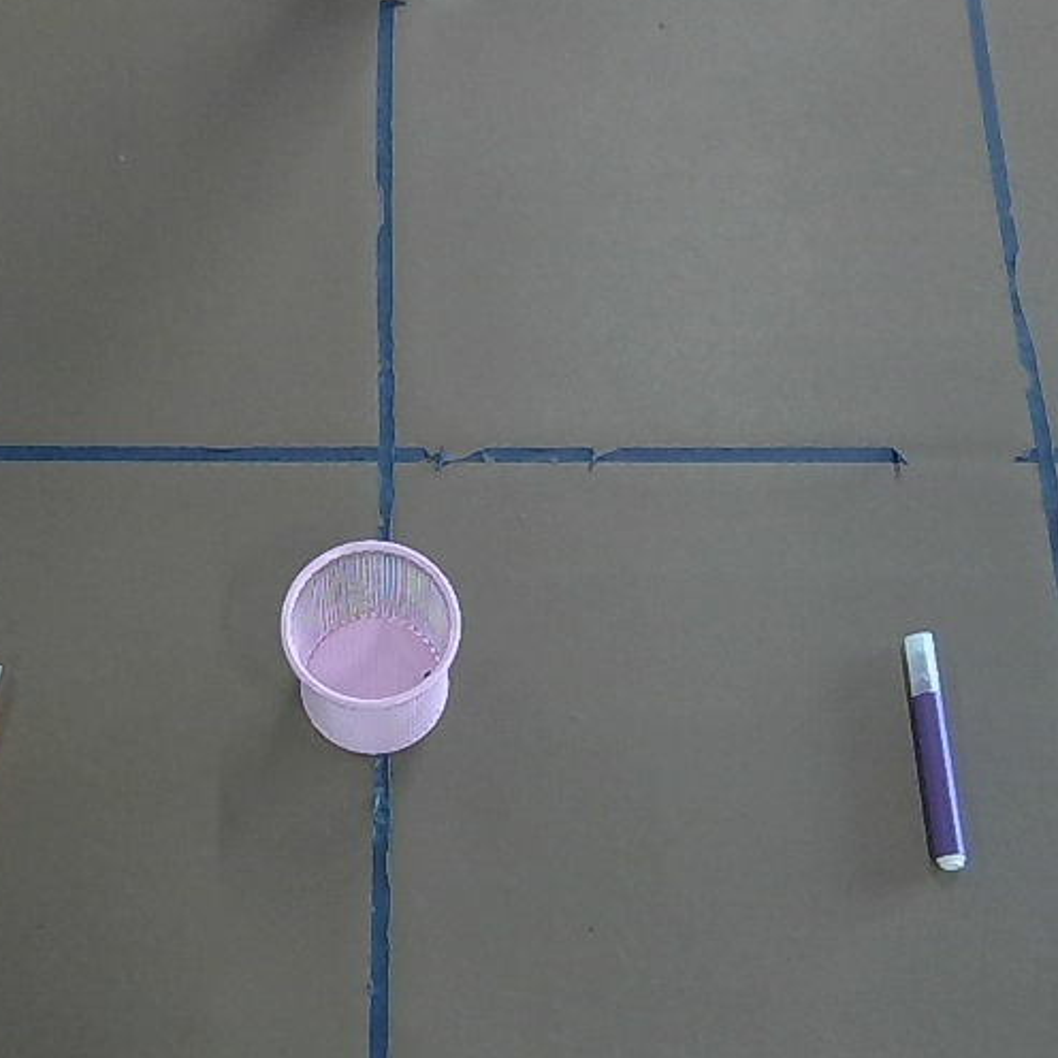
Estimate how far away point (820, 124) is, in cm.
98.7
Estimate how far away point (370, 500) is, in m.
0.89
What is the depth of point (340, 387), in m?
0.92
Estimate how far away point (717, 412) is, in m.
0.91
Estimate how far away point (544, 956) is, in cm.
79.6
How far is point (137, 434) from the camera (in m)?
0.90
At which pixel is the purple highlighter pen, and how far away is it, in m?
(937, 773), 0.826 m
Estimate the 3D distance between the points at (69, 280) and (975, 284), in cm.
57.3
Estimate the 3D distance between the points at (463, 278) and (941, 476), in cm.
31.8
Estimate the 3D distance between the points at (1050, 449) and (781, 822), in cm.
29.4
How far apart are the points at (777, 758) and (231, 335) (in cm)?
41.9
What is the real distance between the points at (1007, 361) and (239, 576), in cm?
49.3
